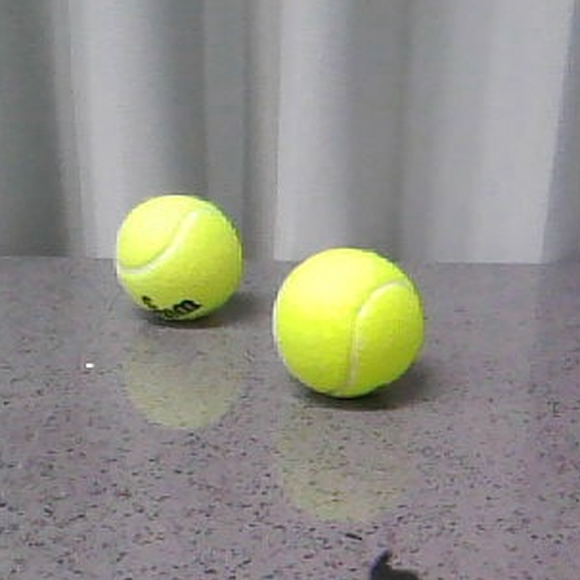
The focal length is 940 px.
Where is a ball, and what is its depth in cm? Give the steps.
Pixel: (349, 322)
Edge pixels: (349, 247), (349, 397)
Size in the image = 397 - 247 = 150 px
True size ≈ 6.6 cm
Distance from the camera = focal length × true size / size in the image = 940 × 6.6 / 150 = 41.4 cm
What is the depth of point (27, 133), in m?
0.64
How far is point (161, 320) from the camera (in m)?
0.52
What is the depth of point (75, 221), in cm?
66.8
